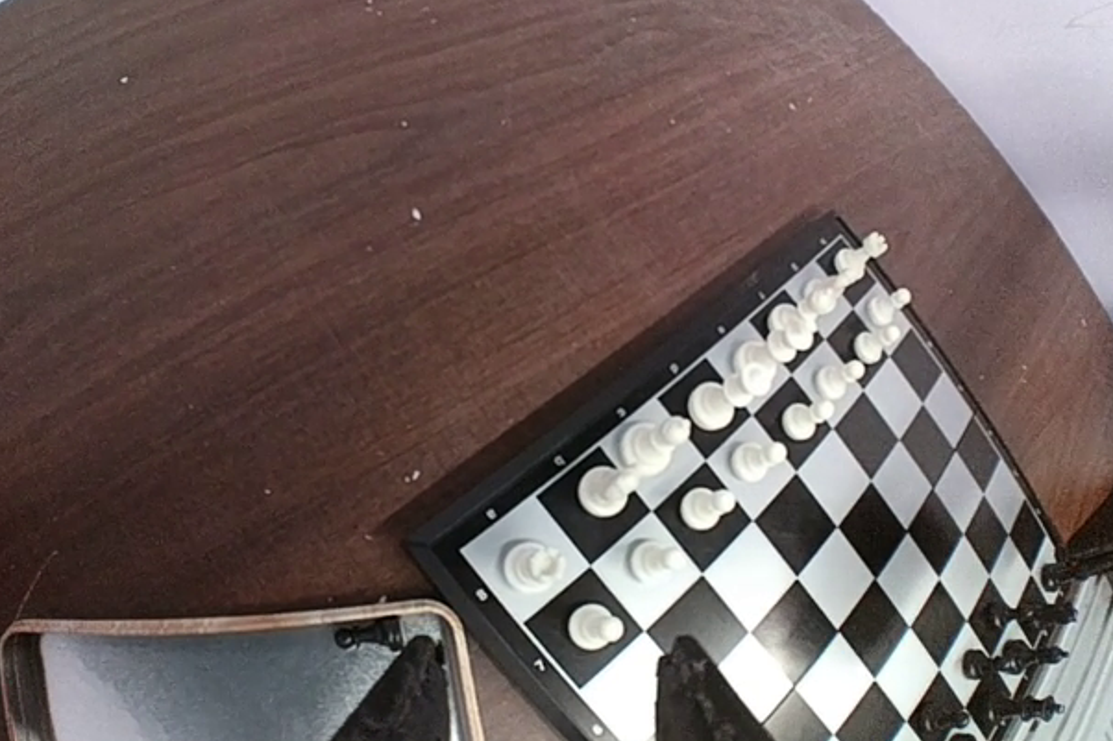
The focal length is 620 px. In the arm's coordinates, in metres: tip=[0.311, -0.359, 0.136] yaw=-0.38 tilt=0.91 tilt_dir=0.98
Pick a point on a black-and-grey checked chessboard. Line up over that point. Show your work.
Black-and-grey checked chessboard: pixel (836, 594)
Spot straight below the gripper: (460, 643)
Offset right in the picture ~ 0.152 m
Offset up in the picture ~ 0.015 m
Picture right, in the arm's axes = (cos(yaw), sin(yaw)) = (cos(-0.38), sin(-0.38)) = (0.929, -0.371)
Picture up, in the arm's axes = (-sin(yaw), cos(yaw)) = (0.371, 0.929)
Move = offset right * picture right + offset up * picture up = 0.152 * (0.929, -0.371) + 0.015 * (0.371, 0.929) = (0.147, -0.042) m
Target = tip + move = (0.311, -0.359) + (0.147, -0.042) = (0.458, -0.401) m
Length of the move = sqrt(0.147**2 + (-0.042)**2) = 0.153 m
Lined up before the move (within 0.02 m)? 0.153 >= 0.02, so no
